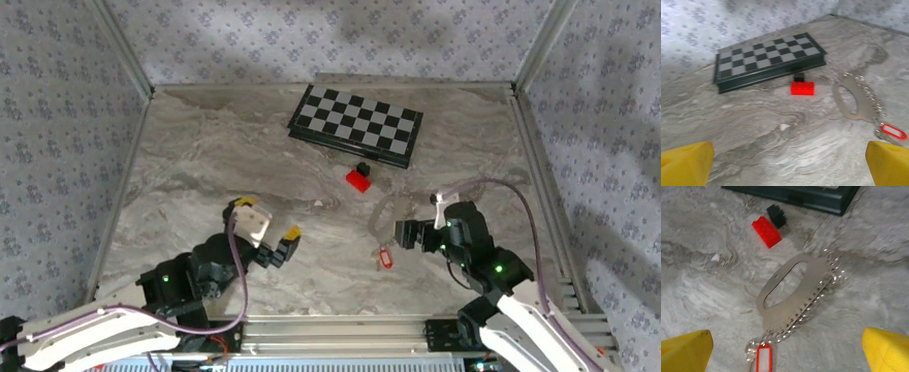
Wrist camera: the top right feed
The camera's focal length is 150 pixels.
How far is the folded chessboard at pixel 769,62 from pixel 730,89? Answer in meters.
=> roughly 0.145 m
Okay, pixel 881,30 versus the tag at pixel 893,131: which one's closer to the camera?
=> the tag at pixel 893,131
which one closer to camera, pixel 842,76 or pixel 739,55?
=> pixel 842,76
Which has the lower depth value, pixel 744,133 or the folded chessboard at pixel 769,62?
=> pixel 744,133
Is it pixel 825,176 or pixel 730,89 that's closer to the camera?
=> pixel 825,176
Please report the distance between the lens and pixel 774,173. Answer in meters.
=> roughly 0.282 m
